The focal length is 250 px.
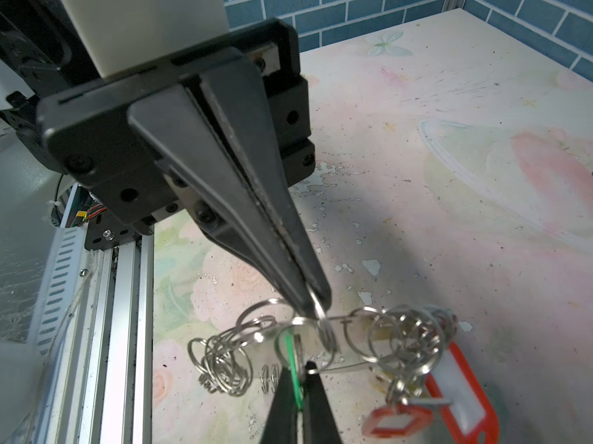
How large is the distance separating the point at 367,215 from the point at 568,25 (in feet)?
1.69

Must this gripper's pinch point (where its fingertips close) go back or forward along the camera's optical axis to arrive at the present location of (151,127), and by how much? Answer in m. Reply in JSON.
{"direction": "back", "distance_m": 0.021}

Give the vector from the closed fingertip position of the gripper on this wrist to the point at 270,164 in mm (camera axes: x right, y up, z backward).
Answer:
(-6, 69, 21)

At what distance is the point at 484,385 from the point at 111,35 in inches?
12.43

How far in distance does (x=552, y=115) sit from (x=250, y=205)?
0.52 meters

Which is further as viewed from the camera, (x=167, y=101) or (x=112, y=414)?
(x=112, y=414)

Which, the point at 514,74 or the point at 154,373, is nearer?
the point at 154,373

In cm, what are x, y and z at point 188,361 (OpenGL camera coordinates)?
(-10.8, -13.1, -24.6)

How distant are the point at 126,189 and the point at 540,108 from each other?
548 millimetres

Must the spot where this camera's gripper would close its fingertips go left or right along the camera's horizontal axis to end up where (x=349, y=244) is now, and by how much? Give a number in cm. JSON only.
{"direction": "right", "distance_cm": 6.4}

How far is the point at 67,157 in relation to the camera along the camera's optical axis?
0.245 ft

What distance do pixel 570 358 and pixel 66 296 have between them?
1.724 feet

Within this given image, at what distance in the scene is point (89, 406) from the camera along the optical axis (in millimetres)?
234

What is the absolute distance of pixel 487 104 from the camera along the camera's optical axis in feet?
1.33

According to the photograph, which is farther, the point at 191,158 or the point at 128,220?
the point at 128,220

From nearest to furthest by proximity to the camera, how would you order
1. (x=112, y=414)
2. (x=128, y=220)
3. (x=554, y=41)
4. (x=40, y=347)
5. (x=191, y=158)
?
(x=191, y=158)
(x=128, y=220)
(x=112, y=414)
(x=40, y=347)
(x=554, y=41)

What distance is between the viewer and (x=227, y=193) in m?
0.07

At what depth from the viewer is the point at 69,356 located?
0.26 metres

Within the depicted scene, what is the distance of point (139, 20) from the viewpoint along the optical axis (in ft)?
0.26

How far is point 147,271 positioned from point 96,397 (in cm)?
12.4

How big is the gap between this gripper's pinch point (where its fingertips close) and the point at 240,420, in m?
0.17

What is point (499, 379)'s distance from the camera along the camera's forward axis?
21.2 cm

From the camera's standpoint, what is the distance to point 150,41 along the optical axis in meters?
0.08

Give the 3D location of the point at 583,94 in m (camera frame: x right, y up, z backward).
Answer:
(0.447, 0.187, -0.397)

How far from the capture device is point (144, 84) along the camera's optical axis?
0.08m

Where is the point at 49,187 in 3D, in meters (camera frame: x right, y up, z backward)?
(-0.394, 0.051, -0.403)

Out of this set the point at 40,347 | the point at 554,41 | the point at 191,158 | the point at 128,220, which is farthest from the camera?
the point at 554,41
